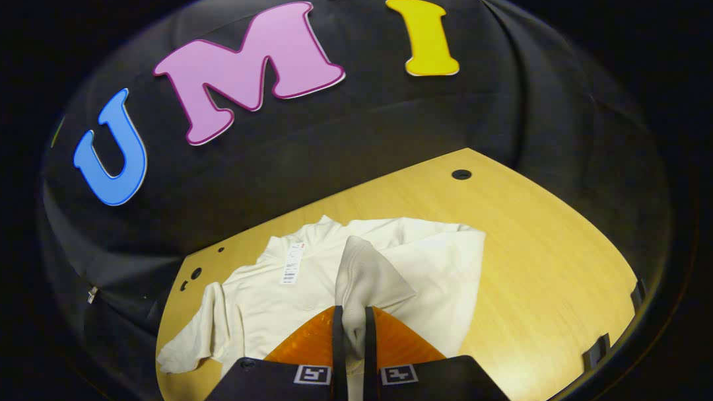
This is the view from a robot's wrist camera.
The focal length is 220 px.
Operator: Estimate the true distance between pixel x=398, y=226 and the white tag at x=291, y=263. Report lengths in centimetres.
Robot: 23.6 centimetres
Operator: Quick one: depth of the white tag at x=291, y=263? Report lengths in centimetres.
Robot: 40.8 centimetres
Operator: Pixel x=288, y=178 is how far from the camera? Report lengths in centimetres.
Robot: 52.7 centimetres
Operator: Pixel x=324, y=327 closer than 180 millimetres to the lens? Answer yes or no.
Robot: Yes
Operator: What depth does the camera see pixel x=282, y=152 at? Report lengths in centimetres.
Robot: 47.1 centimetres
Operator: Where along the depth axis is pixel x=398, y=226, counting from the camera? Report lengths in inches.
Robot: 15.7 inches
